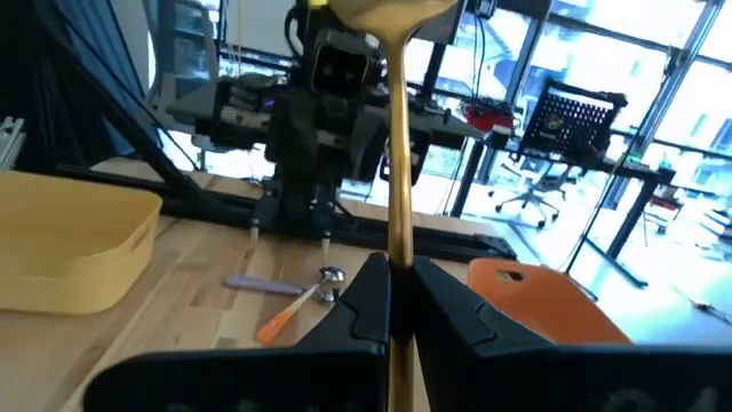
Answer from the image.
Q: At what distance from the camera does pixel (x=644, y=188) appear (m)? Roughly is fine.
A: 2.82 meters.
Q: What's the depth to the gold spoon at (x=399, y=172) (m)? Roughly is fine.
A: 0.10 meters.
Q: By what amount is pixel (x=602, y=234) deeper than pixel (x=89, y=193) (m)? Roughly is fine.
A: 2.88 meters.
Q: Could you check which is nearer to the camera, pixel (x=690, y=187) or pixel (x=544, y=299)?
A: Pixel (x=544, y=299).
Q: Determine the distance from pixel (x=89, y=193) to the gold spoon at (x=399, y=172). [m] Roughly is fine.
A: 0.47 meters.
